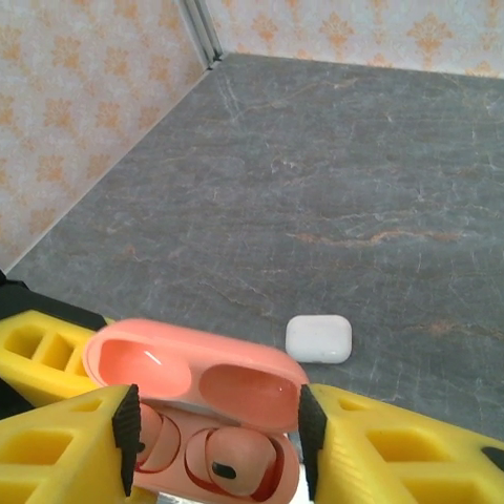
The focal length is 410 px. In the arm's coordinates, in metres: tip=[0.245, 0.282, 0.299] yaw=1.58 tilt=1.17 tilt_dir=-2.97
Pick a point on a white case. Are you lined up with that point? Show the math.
White case: pixel (318, 338)
Going straight down, the gripper lands at: (236, 418)
Error right in the picture ≈ -0.004 m
Error up in the picture ≈ 0.142 m
Picture right, in the arm's axes = (cos(yaw), sin(yaw)) = (cos(1.58), sin(1.58)) = (-0.009, 1.000)
Picture up, in the arm's axes = (-sin(yaw), cos(yaw)) = (-1.000, -0.009)
Move = error right * picture right + error up * picture up = -0.004 * (-0.009, 1.000) + 0.142 * (-1.000, -0.009) = (-0.142, -0.005) m
Target = tip + move = (0.245, 0.282) + (-0.142, -0.005) = (0.103, 0.277) m
Length of the move = sqrt((-0.142)^2 + (-0.005)^2) = 0.142 m
Lined up (within 0.02 m)? 0.142 >= 0.02, so no
